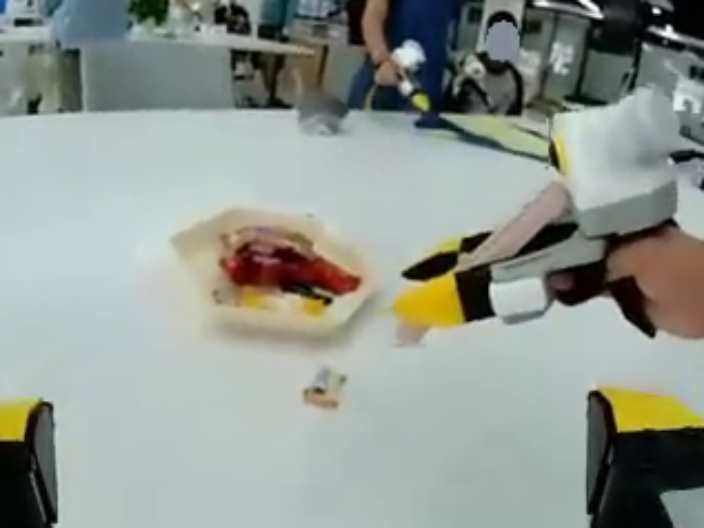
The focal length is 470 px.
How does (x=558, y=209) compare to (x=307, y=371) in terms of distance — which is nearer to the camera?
(x=558, y=209)

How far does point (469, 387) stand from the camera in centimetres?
39.6

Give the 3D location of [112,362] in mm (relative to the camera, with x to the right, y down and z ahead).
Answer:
(-182, 83, 327)

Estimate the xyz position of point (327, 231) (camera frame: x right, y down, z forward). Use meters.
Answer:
(-0.029, -0.038, 0.554)

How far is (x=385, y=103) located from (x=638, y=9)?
135.6 cm

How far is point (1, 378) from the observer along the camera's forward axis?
27.2 centimetres

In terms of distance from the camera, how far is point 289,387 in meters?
0.357

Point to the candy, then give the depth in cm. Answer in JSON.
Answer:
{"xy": [327, 387], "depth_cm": 35.9}

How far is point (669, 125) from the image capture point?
0.667 ft

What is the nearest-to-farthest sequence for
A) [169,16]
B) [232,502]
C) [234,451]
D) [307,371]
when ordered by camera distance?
[232,502], [234,451], [307,371], [169,16]

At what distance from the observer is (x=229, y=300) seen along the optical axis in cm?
41.7

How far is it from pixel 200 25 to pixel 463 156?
10.463ft

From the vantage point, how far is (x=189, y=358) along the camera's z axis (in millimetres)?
357

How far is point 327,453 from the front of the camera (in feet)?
1.013

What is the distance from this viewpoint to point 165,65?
105.8 cm

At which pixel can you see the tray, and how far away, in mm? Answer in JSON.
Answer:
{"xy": [200, 240], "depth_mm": 480}

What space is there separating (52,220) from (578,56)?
6119 millimetres

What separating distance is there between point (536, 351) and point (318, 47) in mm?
4537

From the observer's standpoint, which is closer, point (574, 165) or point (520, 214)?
point (574, 165)
